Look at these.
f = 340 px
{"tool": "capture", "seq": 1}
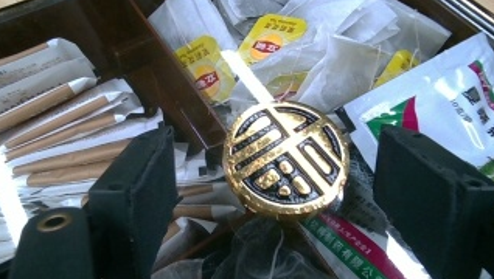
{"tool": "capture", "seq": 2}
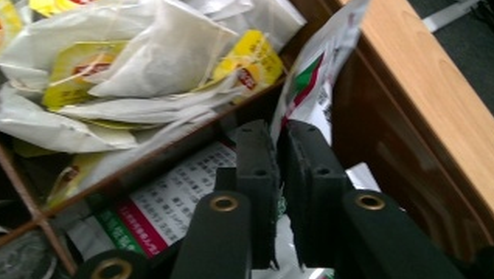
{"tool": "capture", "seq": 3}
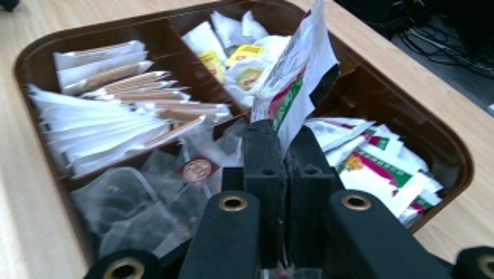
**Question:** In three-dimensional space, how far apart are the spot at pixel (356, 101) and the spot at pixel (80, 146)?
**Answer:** Looks like 23.3 centimetres.

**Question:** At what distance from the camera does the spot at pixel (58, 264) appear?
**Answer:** That's 21.0 centimetres.

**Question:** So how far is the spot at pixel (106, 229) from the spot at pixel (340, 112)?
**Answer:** That's roughly 23.2 centimetres.

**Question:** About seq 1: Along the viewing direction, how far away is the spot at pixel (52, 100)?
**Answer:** 14.3 centimetres.

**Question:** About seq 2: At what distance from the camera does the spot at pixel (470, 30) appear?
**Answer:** Roughly 155.5 centimetres.

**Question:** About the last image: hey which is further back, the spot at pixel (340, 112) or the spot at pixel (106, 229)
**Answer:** The spot at pixel (340, 112) is farther.

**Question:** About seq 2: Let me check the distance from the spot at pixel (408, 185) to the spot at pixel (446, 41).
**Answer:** Around 158.6 centimetres.

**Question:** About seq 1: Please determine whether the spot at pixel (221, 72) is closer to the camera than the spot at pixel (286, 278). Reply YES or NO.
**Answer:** NO

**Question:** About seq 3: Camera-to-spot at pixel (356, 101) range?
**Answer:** Approximately 31.2 centimetres.

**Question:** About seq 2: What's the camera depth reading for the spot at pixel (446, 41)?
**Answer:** The camera is 144.7 centimetres from the spot at pixel (446, 41).

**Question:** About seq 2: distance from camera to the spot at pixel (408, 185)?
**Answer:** Roughly 15.3 centimetres.

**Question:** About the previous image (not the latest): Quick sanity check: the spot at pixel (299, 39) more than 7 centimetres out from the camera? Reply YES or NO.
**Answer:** YES

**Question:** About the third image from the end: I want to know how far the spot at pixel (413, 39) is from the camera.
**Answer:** About 16.6 centimetres from the camera.

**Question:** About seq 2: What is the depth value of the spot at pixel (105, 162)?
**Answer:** 9.8 centimetres from the camera.

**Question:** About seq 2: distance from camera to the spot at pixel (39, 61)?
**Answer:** 9.7 centimetres from the camera.

